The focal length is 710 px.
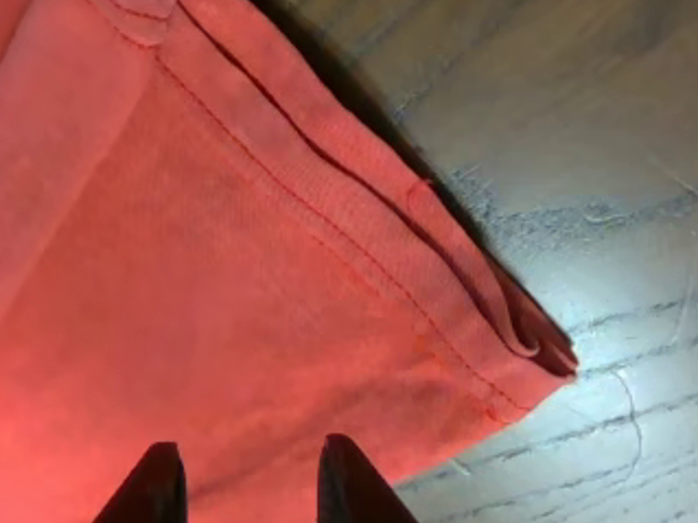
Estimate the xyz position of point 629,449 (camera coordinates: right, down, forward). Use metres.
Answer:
(0.072, 0.049, 0.199)

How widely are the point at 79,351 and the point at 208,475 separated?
0.184 ft

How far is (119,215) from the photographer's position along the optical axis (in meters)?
0.18

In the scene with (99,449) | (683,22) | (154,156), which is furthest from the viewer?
(99,449)

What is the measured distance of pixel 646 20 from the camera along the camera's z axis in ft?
0.50

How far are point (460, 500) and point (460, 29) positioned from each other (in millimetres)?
132

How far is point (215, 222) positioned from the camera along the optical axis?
0.595 ft

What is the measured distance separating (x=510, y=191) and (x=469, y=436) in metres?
0.07

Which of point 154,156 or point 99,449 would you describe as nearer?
point 154,156

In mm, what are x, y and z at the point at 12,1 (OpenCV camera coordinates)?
(-82, -63, 160)

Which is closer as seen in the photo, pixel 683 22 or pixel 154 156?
pixel 683 22

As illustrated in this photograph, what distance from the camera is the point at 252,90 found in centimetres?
16.5

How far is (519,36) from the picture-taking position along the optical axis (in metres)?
0.15

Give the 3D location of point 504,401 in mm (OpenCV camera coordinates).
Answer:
(40, 37, 196)

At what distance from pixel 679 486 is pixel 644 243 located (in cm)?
7.3

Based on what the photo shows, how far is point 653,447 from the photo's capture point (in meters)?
0.20

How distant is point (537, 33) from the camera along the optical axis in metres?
0.15

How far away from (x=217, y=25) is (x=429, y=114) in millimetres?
53

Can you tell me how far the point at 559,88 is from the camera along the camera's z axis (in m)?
0.16

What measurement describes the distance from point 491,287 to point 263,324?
60 mm

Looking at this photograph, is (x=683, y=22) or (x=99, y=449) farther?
(x=99, y=449)

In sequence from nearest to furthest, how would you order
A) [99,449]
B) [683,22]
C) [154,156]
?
1. [683,22]
2. [154,156]
3. [99,449]

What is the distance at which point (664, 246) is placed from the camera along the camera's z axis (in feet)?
0.57
